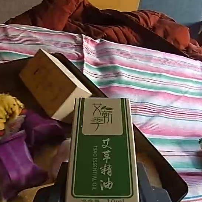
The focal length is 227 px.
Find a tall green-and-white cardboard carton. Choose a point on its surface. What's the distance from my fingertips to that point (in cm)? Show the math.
Where the fingertips would meet: at (101, 167), depth ≈ 13.1 cm
Tall green-and-white cardboard carton: at (102, 159), depth ≈ 10.4 cm
Forward = object depth - fingertip depth = 10.4 - 13.1 = -2.7 cm
Right of the fingertips ≈ 0.1 cm
Down from the fingertips ≈ -1.1 cm
Total distance = √(forward² + right² + down²) = √((-2.7)² + 0.1² + (-1.1)²) = 2.9 cm
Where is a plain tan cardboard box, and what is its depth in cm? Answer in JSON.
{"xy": [53, 87], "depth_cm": 27.6}
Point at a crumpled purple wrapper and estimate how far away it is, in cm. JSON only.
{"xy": [16, 163], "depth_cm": 21.4}
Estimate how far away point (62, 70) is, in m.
0.28
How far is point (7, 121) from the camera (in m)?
0.24
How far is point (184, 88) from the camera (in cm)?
46.2
